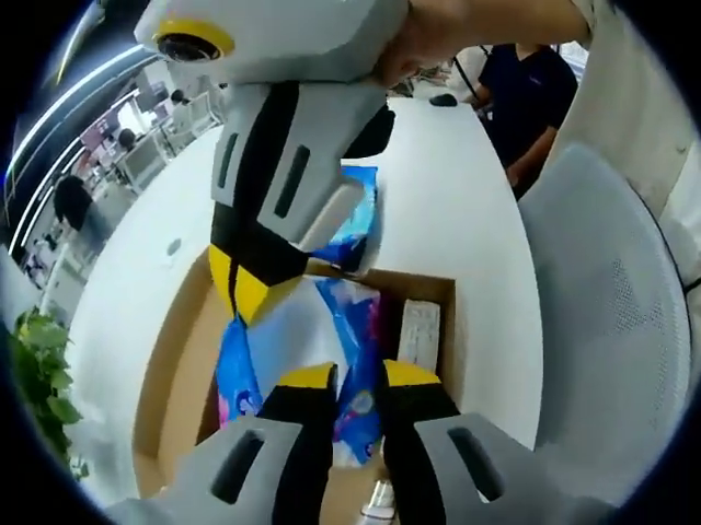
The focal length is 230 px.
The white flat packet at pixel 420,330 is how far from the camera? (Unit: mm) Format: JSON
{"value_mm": 155}

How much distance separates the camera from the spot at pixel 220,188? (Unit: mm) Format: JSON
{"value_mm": 92}

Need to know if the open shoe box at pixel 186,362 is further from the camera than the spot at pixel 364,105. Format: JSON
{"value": true}

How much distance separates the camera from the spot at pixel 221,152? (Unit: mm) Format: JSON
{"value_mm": 88}

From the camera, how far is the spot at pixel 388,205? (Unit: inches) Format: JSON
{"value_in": 12.8}

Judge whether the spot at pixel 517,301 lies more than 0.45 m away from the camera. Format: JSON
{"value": false}

